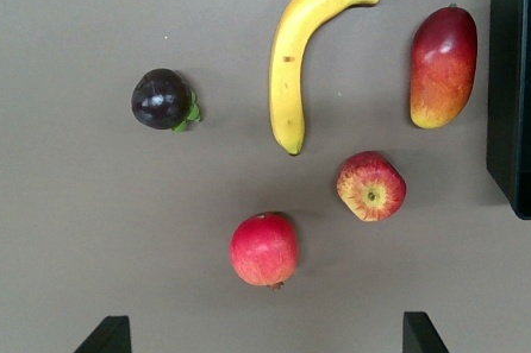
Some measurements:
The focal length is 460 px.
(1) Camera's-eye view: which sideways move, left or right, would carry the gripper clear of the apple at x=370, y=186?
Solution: left
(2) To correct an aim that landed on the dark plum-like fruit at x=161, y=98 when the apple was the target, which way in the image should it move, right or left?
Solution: right
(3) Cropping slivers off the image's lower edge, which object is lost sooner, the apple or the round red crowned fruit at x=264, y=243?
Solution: the round red crowned fruit
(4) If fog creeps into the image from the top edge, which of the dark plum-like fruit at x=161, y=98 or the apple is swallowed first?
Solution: the dark plum-like fruit
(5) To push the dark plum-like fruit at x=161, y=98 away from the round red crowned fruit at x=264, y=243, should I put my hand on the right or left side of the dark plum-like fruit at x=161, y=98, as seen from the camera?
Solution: right
